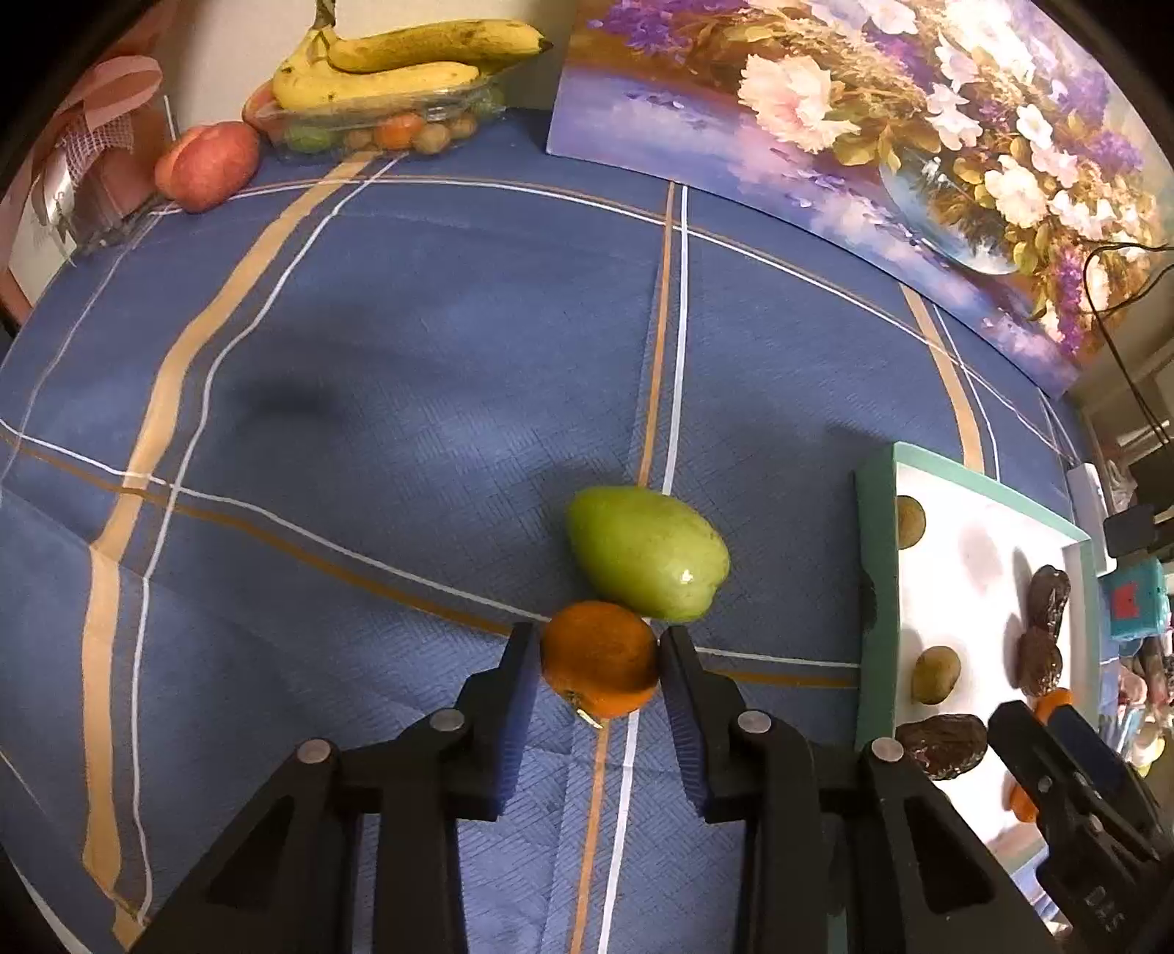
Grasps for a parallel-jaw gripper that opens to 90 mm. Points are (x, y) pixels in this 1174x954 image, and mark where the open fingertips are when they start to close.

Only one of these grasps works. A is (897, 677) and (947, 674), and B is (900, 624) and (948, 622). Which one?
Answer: A

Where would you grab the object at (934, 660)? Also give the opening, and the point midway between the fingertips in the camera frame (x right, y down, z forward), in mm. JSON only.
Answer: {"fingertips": [[889, 718], [949, 638]], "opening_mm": 59, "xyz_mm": [149, 73, 155]}

